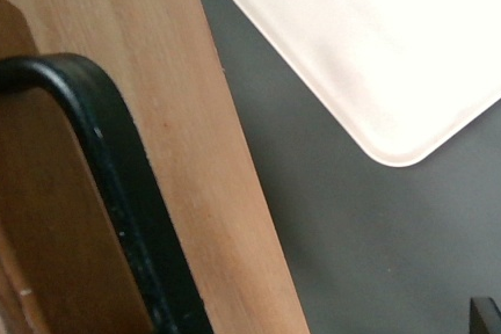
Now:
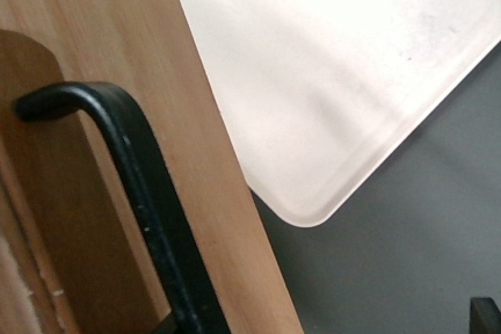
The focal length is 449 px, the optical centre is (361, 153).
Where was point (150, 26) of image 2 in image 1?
moved
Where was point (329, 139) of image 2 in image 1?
[433, 72]
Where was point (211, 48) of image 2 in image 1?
out of view
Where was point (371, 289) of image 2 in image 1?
[456, 237]
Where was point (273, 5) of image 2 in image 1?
out of view
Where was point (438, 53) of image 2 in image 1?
out of view
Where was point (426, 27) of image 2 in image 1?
out of view
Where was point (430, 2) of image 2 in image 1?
out of view
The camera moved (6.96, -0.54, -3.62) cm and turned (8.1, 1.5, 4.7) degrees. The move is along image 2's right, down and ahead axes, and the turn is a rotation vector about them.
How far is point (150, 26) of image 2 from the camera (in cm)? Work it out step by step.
In image 1: it moved, so can't triangulate
Depth ≈ 19.6 cm
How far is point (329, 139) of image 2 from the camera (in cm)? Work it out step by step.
In image 1: (433, 72)
Lens distortion: small
Without the rotation = (433, 72) rotated by (-8.1, -1.5, -4.7) degrees = (416, 131)
Shift in x = 416 - 329 = 87 px
Pixels from centre = 416 - 361 = 55 px
Depth = (focal length * move right - pixels from centre * move ahead) / shift = (449 * 6.96 - 55 * (-3.62)) / 87 = (3125.04 - (-199.1)) / 87 = 3324.14 / 87 = 38.2 cm
